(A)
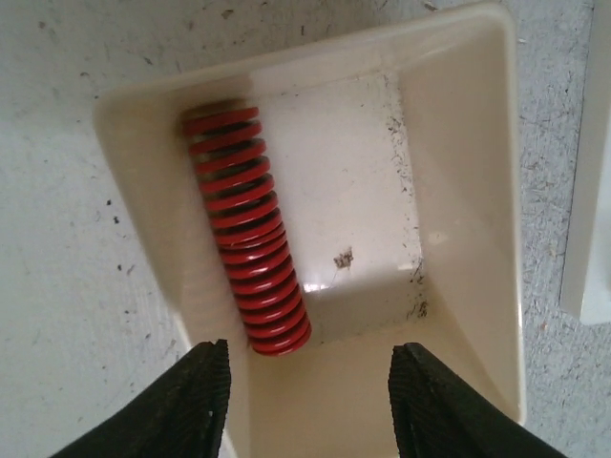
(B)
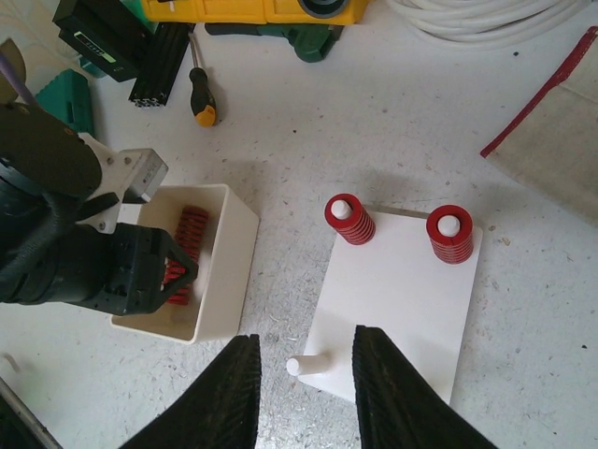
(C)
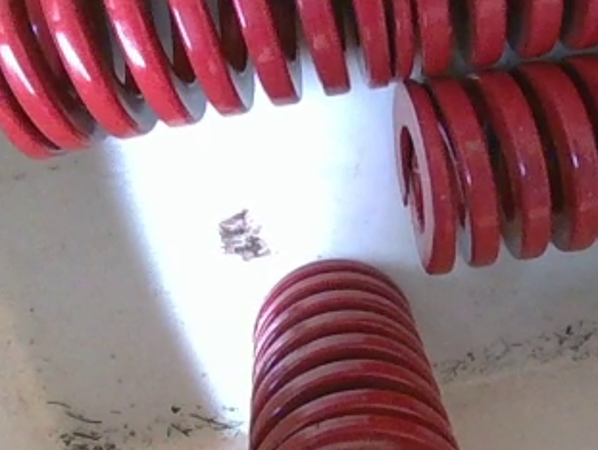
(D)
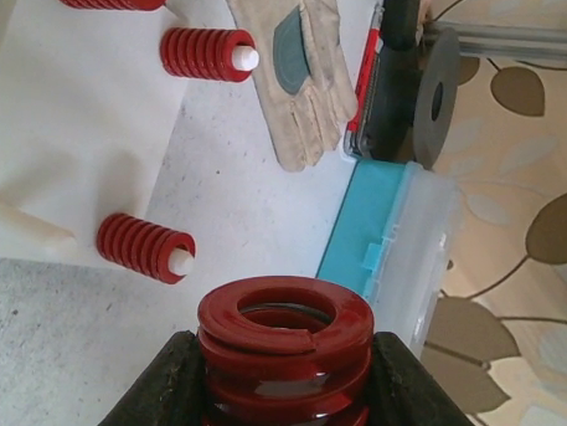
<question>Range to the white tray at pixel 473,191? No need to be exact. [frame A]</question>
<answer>5 inches, roughly.</answer>
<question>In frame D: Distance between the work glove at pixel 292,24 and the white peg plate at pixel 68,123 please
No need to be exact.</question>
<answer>They're about 9 inches apart.</answer>
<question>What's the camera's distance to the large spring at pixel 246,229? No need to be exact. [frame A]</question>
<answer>Looks like 6 inches.</answer>
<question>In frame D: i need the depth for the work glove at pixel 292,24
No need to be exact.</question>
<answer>Estimated at 16 inches.</answer>
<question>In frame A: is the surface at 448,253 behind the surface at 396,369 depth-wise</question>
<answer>Yes.</answer>
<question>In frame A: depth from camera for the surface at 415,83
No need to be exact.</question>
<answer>Roughly 6 inches from the viewpoint.</answer>
